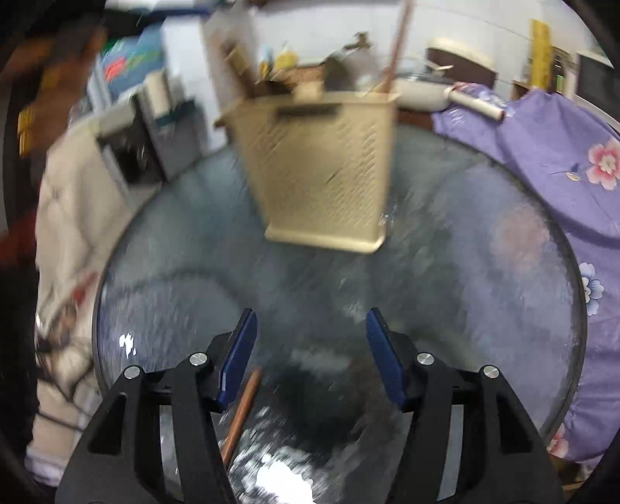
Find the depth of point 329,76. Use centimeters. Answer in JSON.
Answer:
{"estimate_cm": 17.6}
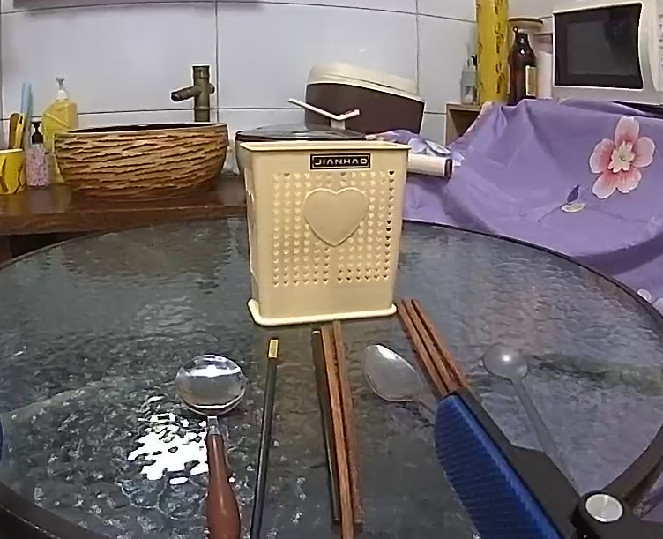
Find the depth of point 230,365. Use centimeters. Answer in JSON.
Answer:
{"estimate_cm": 35.4}
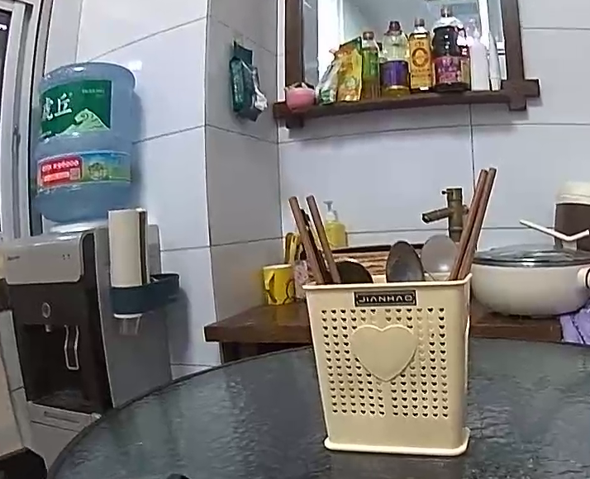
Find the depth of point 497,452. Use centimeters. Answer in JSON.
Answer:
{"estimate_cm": 39.4}
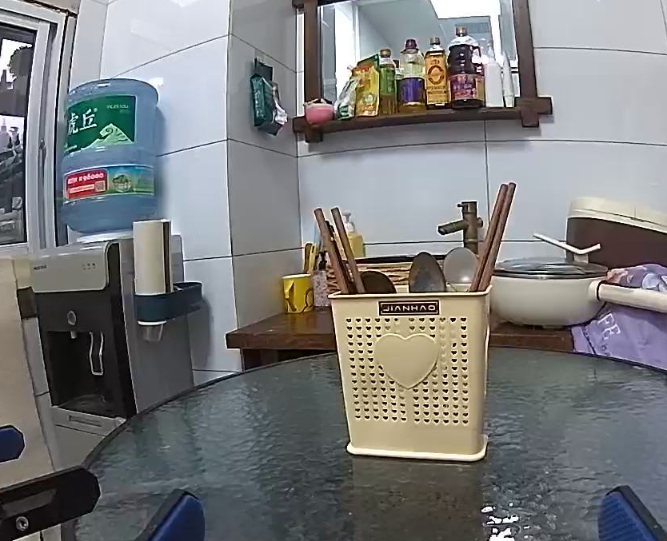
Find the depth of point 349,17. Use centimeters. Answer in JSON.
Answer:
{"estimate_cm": 149.6}
